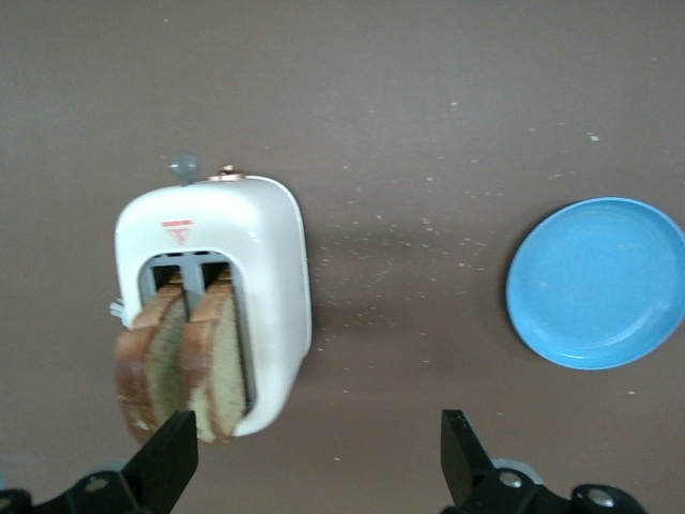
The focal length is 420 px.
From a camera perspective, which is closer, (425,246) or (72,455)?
(425,246)

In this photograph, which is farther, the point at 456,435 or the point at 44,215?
the point at 44,215

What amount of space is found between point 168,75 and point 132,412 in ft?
1.17

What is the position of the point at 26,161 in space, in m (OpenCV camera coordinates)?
(-0.374, -0.118, 0.481)

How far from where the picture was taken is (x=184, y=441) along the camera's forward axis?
5.51 inches

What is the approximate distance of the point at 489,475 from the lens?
107 mm

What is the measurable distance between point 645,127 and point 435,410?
15.75 inches

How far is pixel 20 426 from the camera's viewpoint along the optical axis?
0.56 m

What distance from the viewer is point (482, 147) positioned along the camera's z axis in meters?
0.45

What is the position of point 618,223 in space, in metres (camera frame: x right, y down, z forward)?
(0.297, -0.042, 0.449)

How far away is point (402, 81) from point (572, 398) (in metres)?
0.43

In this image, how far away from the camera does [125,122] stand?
1.527 ft

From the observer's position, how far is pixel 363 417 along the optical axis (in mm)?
533

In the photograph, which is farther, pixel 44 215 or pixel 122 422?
pixel 122 422

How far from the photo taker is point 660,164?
0.44 meters

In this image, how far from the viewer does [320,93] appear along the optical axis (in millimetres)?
448

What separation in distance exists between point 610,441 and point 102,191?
27.42 inches
